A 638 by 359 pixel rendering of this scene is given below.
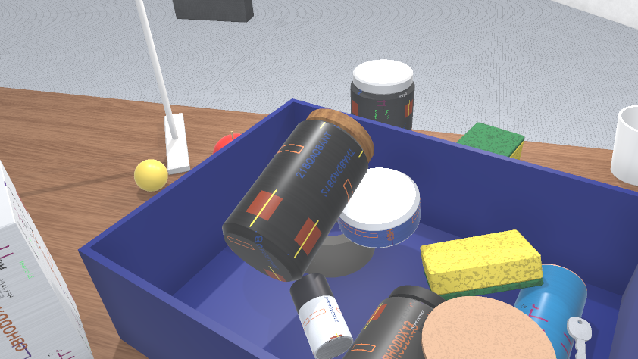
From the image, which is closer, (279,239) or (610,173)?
(279,239)

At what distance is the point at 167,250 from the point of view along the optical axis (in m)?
0.48

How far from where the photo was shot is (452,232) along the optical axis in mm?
560

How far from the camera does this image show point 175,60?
265.7 cm

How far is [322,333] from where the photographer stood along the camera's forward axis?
374 millimetres

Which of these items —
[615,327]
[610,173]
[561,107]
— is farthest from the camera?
[561,107]

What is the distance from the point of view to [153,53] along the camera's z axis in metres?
0.66

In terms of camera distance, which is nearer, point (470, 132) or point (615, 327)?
point (615, 327)

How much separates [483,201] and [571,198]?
86 millimetres

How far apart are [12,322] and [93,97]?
1.999ft

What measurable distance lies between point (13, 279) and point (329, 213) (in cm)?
24.2

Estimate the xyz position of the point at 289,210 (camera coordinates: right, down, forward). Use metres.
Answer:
(-0.023, 0.024, 0.380)

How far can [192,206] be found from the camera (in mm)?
497

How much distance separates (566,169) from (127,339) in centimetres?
56.9

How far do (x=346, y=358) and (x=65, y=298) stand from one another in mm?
260

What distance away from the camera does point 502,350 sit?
1.169 ft

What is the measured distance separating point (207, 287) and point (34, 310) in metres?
0.17

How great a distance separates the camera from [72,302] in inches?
19.17

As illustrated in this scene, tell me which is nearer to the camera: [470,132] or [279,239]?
[279,239]

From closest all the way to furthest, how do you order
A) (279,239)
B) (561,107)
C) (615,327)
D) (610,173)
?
(279,239) < (615,327) < (610,173) < (561,107)

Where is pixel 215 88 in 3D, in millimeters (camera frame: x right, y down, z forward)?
(-495, -433, 2357)

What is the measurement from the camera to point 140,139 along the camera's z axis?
773 millimetres

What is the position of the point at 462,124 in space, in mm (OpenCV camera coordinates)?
(579, -221, 1981)
